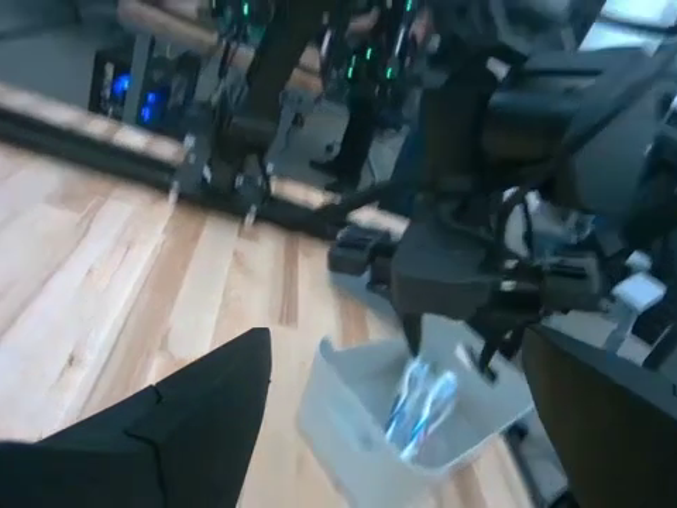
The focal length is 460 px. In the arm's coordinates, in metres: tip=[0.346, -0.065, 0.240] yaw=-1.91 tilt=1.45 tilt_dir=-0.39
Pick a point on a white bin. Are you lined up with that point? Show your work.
White bin: pixel (394, 487)
Where the gripper would land, going straight down: below the image
Gap right in the image ≈ 0.103 m
Gap up in the image ≈ 0.134 m
Image right, in the arm's axes = (cos(yaw), sin(yaw)) = (cos(-1.91), sin(-1.91)) = (-0.333, -0.943)
Image up, in the arm's axes = (-sin(yaw), cos(yaw)) = (0.943, -0.333)
Move = gap right × image right + gap up × image up = 0.103 × (-0.333, -0.943) + 0.134 × (0.943, -0.333) = (0.092, -0.142) m
New position = tip + move = (0.346, -0.065) + (0.092, -0.142) = (0.438, -0.207) m
Distance to move = √(0.092² + (-0.142)²) = 0.169 m
Lined up (within 0.02 m)? 0.169 ≥ 0.02, so no
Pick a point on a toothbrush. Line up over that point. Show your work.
Toothbrush: pixel (437, 404)
Where the gripper would land, going straight down: below the image
Gap right in the image ≈ 0.174 m
Gap up in the image ≈ 0.269 m
Image right, in the arm's axes = (cos(yaw), sin(yaw)) = (cos(-1.91), sin(-1.91)) = (-0.333, -0.943)
Image up, in the arm's axes = (-sin(yaw), cos(yaw)) = (0.943, -0.333)
Move = gap right × image right + gap up × image up = 0.174 × (-0.333, -0.943) + 0.269 × (0.943, -0.333) = (0.196, -0.254) m
New position = tip + move = (0.346, -0.065) + (0.196, -0.254) = (0.542, -0.319) m
Distance to move = √(0.196² + (-0.254)²) = 0.321 m
Lined up to begin with (within 0.02 m)? 0.321 ≥ 0.02, so no
